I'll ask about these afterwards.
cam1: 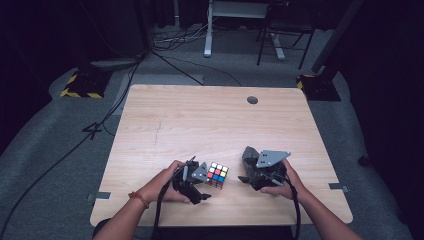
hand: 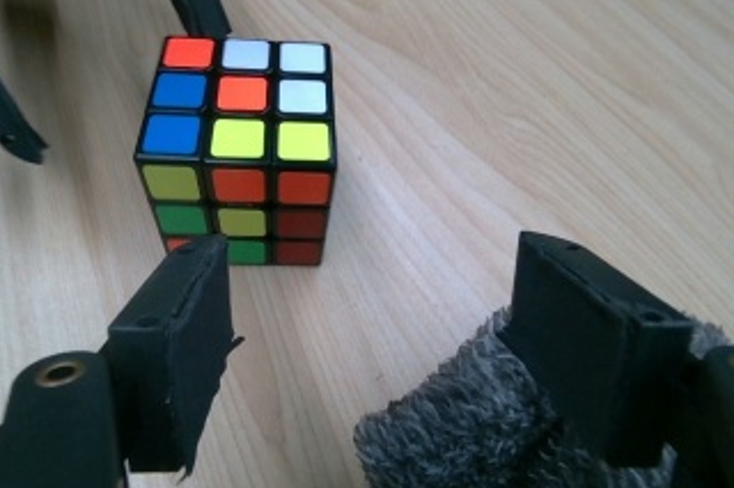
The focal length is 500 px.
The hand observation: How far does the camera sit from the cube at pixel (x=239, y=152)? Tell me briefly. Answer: Estimated at 14cm.
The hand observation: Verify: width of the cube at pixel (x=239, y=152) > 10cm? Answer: no
